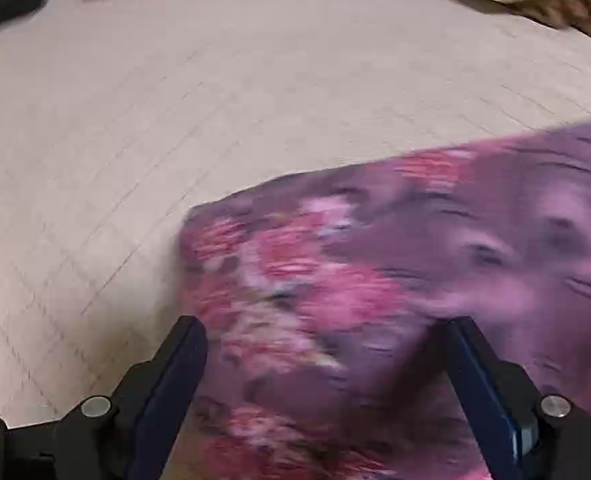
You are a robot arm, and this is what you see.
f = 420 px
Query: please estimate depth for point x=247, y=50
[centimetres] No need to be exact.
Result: The camera is 35 centimetres from point x=247, y=50.
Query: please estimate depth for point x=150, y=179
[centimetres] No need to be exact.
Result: The camera is 26 centimetres from point x=150, y=179.
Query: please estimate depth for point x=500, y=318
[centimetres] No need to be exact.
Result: The camera is 11 centimetres from point x=500, y=318.
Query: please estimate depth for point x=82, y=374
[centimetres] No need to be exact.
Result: The camera is 20 centimetres from point x=82, y=374.
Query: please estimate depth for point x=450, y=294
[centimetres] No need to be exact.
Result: The camera is 11 centimetres from point x=450, y=294.
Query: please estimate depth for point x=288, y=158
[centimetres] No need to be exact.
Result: The camera is 28 centimetres from point x=288, y=158.
